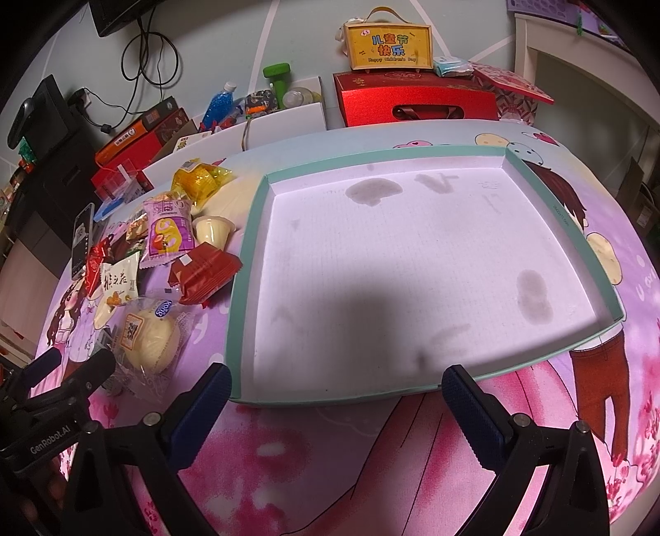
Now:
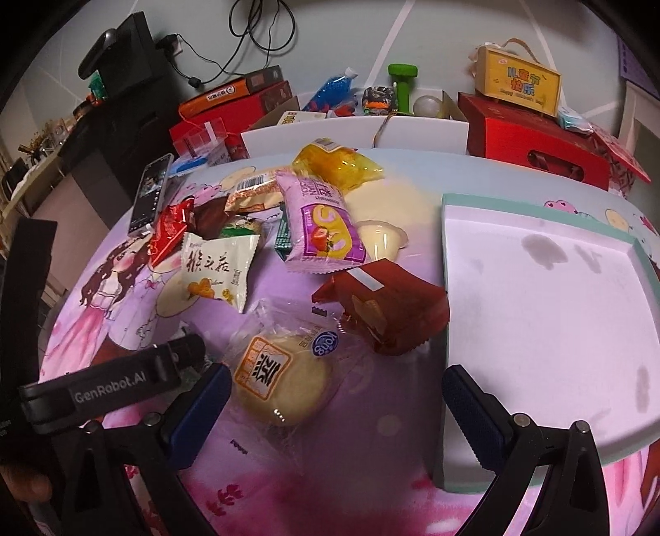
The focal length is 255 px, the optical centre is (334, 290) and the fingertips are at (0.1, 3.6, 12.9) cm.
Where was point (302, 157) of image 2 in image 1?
[175, 181]
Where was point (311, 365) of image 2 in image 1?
[157, 324]
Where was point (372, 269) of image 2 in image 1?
[192, 252]
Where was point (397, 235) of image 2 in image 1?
[221, 222]
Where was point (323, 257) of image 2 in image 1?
[164, 254]
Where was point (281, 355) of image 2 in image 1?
[138, 320]
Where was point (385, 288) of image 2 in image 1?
[192, 261]
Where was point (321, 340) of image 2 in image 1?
[161, 306]
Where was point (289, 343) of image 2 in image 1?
[143, 312]
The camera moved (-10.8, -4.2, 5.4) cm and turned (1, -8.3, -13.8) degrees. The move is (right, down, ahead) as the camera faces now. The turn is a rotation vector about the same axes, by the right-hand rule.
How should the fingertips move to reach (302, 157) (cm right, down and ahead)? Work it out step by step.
In image 1: (175, 181)
Lens distortion: too large to triangulate
Depth by eye ≈ 28.0 cm
Right of the camera ≈ -3.9 cm
Down from the camera ≈ -16.4 cm
Offset = (right, down, depth) - fingertips = (-3.9, -16.4, 28.0) - (0.1, 3.6, 12.9) = (-4.0, -20.0, 15.1) cm
Would closing now pinch that exact spot? no
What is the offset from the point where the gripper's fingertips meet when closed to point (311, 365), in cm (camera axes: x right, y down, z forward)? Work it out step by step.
In image 1: (157, 324)
Lens distortion: too large to triangulate
Depth by eye ≈ 13.2 cm
Right of the camera = (x - centre x) * depth / focal length = (311 - 334) * 13.2 / 255 = -1.2 cm
Down from the camera = (y - centre y) * depth / focal length = (365 - 290) * 13.2 / 255 = 3.9 cm
Offset = (right, down, depth) - fingertips = (-1.2, 3.9, 13.2) - (0.1, 3.6, 12.9) = (-1.3, 0.3, 0.3) cm
Would closing now pinch that exact spot? yes
